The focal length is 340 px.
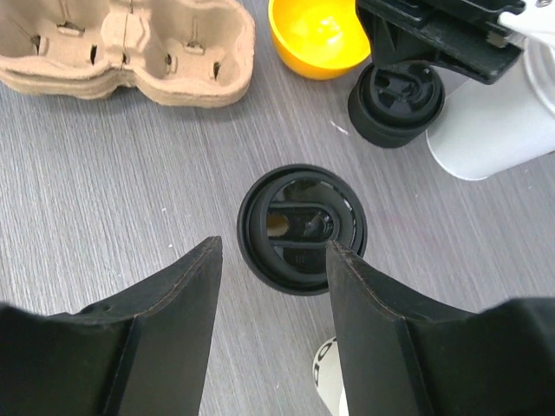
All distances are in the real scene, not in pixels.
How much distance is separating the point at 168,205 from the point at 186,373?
242 millimetres

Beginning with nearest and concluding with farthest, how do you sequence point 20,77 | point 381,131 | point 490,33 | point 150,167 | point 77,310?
point 490,33, point 20,77, point 77,310, point 150,167, point 381,131

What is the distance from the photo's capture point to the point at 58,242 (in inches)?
11.60

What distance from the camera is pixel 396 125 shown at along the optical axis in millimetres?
341

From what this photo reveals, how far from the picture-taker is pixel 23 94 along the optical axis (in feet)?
1.034

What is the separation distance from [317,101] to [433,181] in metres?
0.158

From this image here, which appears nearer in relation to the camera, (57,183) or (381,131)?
(57,183)

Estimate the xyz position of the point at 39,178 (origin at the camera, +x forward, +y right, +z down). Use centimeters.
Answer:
(30.2, -21.5, -2.7)

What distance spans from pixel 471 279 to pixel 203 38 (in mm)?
373

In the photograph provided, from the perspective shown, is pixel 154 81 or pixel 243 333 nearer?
pixel 154 81

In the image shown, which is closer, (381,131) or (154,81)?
(154,81)

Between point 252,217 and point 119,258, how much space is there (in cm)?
16.0

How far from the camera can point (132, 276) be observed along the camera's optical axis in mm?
300

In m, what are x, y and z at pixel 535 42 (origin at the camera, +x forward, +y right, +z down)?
(0.261, 0.199, -0.128)

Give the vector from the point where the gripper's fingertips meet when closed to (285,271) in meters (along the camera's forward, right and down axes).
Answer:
(0.056, 0.007, 0.021)

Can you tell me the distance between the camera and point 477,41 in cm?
18.0

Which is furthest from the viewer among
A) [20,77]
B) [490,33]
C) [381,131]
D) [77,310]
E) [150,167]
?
[381,131]

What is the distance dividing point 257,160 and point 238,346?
178mm

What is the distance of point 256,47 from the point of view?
1.224 ft

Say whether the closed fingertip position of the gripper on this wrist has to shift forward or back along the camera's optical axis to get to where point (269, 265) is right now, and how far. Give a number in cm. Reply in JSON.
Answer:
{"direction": "forward", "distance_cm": 5.7}

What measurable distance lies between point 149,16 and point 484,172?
0.372 m

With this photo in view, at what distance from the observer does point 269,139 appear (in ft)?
1.159

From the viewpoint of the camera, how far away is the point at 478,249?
375mm

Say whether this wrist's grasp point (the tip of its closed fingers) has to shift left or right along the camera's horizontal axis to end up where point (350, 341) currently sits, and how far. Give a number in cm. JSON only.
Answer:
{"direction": "right", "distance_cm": 2.5}

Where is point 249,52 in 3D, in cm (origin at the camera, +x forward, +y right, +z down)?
(29.9, -2.6, -13.7)

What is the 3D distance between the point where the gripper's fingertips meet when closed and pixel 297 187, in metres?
0.078

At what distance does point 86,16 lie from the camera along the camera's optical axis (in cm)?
30.1
